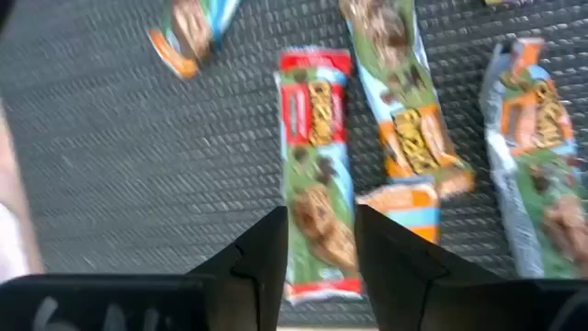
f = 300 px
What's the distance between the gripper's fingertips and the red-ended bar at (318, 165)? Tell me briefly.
My estimate: 5.6 centimeters.
